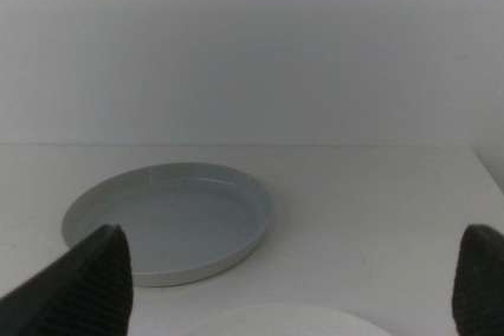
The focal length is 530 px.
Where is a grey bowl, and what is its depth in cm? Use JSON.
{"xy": [168, 223], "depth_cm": 50.6}
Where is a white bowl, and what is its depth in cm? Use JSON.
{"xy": [289, 320], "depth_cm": 37.0}
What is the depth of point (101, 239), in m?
0.106
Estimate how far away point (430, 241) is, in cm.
47.2
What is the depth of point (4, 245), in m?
0.467
